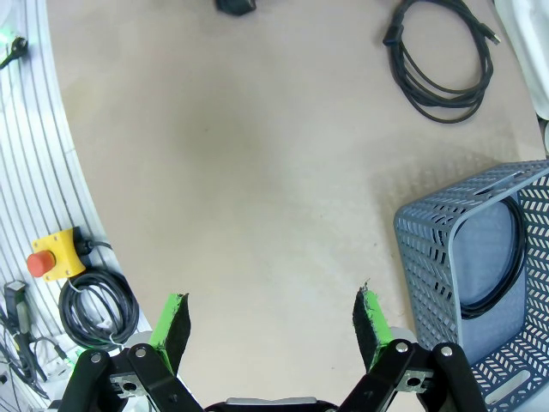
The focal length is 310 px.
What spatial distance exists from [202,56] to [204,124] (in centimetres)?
7.6

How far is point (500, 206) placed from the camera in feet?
1.08

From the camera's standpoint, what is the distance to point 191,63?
0.29 meters

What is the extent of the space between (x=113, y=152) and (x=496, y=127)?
1.535ft

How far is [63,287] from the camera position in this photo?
1.434 feet

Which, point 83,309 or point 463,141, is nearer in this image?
point 463,141

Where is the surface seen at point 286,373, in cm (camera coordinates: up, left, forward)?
(-19.9, -1.5, 34.7)

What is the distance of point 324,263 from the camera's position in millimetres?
330

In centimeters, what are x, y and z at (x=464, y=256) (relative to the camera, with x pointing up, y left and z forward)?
(-5.5, -23.9, 33.6)

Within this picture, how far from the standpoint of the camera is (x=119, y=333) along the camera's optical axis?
1.449 feet

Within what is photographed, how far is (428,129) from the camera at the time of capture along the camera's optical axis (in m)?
0.32

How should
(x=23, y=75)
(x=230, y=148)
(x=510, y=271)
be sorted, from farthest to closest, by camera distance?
1. (x=23, y=75)
2. (x=510, y=271)
3. (x=230, y=148)

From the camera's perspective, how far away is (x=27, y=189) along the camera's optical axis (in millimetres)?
434

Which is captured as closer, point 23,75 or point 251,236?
point 251,236

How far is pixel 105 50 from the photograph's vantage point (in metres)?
0.28

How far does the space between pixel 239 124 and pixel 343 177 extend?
0.12 m

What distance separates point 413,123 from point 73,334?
61.2cm

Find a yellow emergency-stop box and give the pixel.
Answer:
[51,258]
